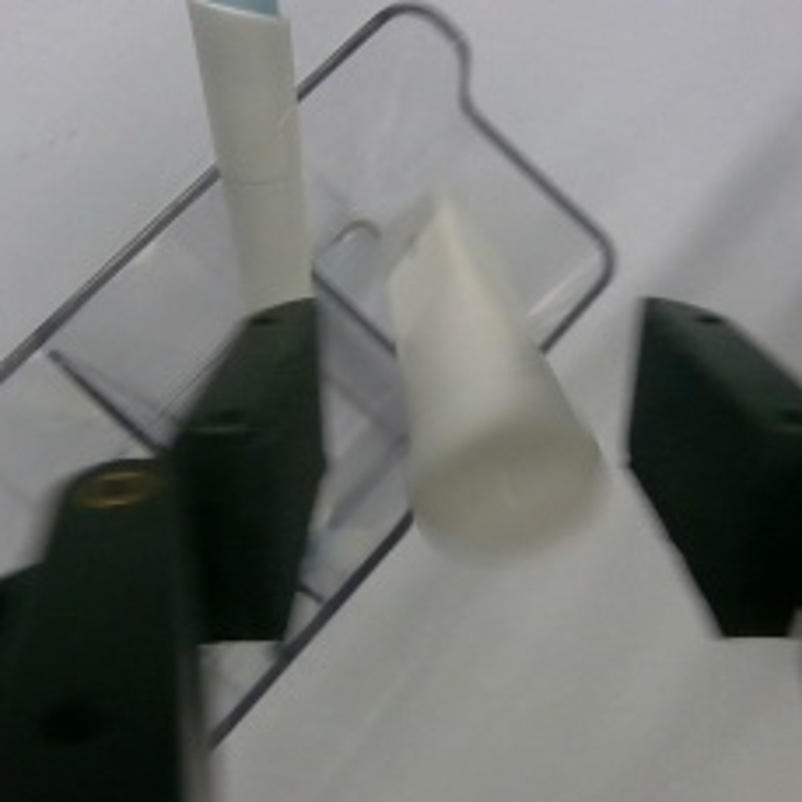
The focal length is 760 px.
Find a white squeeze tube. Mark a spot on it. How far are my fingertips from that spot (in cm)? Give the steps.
Where the fingertips would meet: at (461, 363), depth ≈ 10.8 cm
White squeeze tube: at (243, 43), depth ≈ 9.4 cm
Forward = object depth - fingertip depth = 9.4 - 10.8 = -1.4 cm
Right of the fingertips ≈ -2.8 cm
Down from the fingertips ≈ -3.9 cm
Total distance = √(forward² + right² + down²) = √((-1.4)² + (-2.8)² + (-3.9)²) = 5.0 cm
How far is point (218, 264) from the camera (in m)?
0.221
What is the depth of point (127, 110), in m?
0.222
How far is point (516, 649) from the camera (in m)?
0.222
